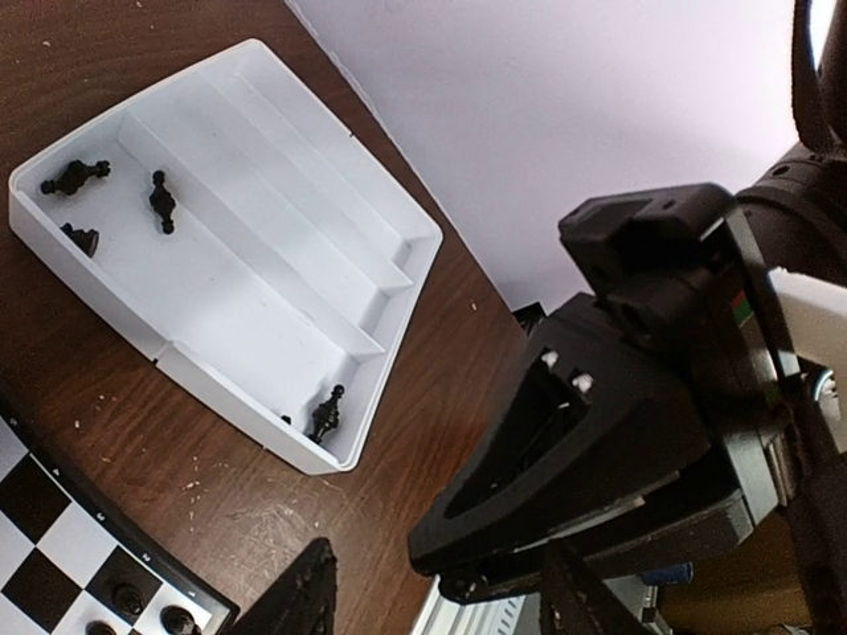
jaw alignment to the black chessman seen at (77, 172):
Left 223 mm, up 92 mm.
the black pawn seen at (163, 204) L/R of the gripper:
Left.
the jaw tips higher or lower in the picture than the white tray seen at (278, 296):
Lower.
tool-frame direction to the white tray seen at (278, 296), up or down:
Down.
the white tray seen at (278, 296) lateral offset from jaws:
Left 119 mm.
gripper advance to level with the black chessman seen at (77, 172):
159 mm.
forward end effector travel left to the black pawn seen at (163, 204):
198 mm.
